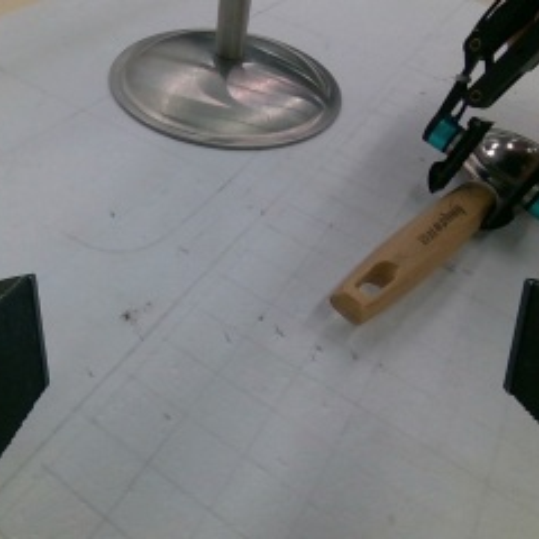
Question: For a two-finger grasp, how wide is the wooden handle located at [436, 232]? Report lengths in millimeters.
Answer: Just about 21 mm.

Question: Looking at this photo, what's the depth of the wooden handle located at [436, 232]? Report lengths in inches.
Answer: I'd say 8.4 in.

